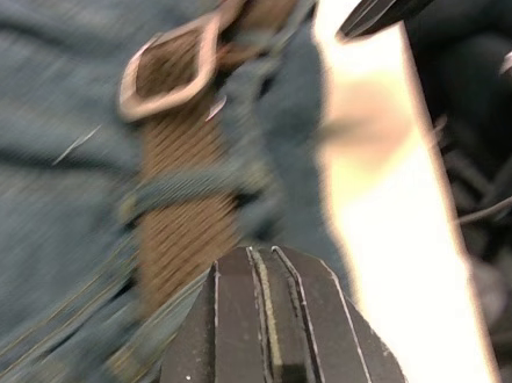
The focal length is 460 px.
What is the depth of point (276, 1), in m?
0.25
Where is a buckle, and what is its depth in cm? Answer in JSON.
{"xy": [135, 106], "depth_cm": 20.3}
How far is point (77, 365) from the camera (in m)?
0.14
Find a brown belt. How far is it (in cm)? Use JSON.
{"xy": [168, 91], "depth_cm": 20.3}
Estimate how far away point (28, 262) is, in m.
0.17
